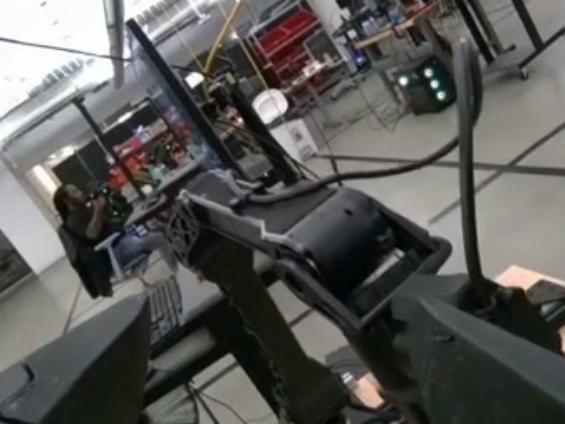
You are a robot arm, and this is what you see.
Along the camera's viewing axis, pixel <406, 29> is 4908 millimetres out.
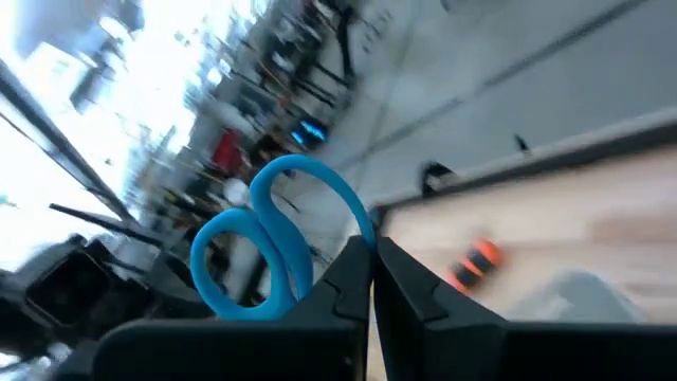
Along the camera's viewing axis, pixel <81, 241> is 252 millimetres out.
